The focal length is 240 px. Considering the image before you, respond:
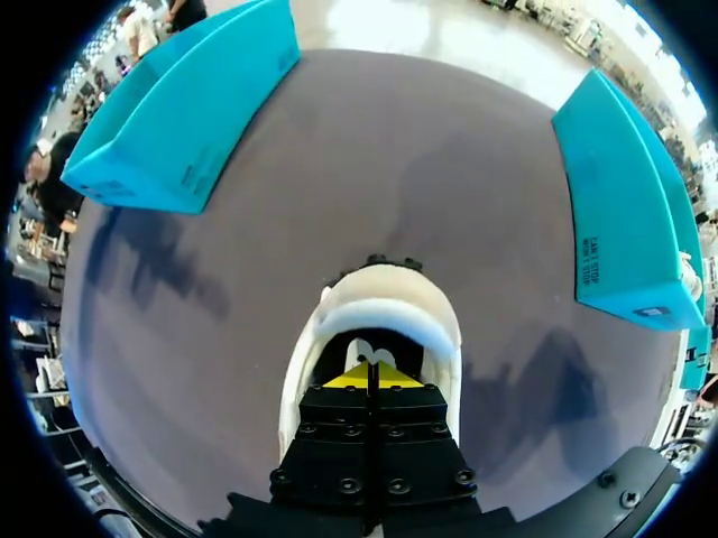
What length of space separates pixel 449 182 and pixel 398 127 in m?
0.084

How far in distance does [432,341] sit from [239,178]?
24.0cm

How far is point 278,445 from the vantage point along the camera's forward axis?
0.161 meters

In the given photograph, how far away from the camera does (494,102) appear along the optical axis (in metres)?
0.234

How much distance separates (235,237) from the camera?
0.192m

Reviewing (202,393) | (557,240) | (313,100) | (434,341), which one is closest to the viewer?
(434,341)

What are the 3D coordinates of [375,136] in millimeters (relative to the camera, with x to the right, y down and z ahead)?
(0, -144, 214)

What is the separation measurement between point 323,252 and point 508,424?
0.239 meters

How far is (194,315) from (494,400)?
0.963 feet

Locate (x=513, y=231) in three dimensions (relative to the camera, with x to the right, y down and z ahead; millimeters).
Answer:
(135, -43, 200)

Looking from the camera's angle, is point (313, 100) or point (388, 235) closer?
point (388, 235)

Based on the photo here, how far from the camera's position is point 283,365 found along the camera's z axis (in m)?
0.175

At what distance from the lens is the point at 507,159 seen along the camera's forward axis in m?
0.215

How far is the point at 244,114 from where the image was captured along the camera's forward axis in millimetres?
199

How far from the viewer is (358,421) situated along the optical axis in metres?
0.071

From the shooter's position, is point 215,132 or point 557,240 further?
point 557,240

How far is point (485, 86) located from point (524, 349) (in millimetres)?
359

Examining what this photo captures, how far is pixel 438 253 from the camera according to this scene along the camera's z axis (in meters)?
0.194

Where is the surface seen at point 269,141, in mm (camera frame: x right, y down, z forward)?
(-115, -147, 211)

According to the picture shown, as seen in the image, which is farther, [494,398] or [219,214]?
[219,214]

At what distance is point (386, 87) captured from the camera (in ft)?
0.753

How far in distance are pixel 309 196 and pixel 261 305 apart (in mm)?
105

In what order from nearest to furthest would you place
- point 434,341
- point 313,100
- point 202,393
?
point 434,341 < point 202,393 < point 313,100
